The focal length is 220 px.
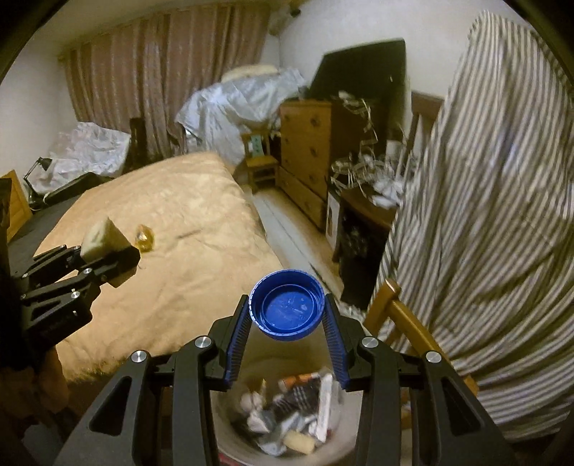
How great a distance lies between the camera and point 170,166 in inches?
44.30

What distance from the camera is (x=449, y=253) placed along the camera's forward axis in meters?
0.468

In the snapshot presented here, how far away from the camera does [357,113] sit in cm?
95.2

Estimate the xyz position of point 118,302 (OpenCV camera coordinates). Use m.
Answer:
(-0.336, 0.117, 0.337)

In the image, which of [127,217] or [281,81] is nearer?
[127,217]

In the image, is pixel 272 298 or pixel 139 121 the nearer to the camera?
pixel 272 298

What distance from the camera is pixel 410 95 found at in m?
0.857

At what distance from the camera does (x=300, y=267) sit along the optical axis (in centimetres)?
118.6

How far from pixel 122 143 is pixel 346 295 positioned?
2.496m

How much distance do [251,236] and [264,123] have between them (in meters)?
1.702

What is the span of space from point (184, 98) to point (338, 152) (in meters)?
2.065

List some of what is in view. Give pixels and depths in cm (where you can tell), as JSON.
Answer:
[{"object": "white trash bin", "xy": [229, 441]}, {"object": "blue bottle cap", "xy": [287, 310], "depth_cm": 12.2}]

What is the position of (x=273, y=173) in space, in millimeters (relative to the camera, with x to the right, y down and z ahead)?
(-120, -660, 1995)

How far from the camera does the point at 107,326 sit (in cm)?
28.9

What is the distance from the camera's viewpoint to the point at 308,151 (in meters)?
1.326

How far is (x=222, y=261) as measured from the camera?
42.6 centimetres

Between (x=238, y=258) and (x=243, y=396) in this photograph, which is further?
(x=238, y=258)

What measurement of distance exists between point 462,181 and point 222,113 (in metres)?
1.926
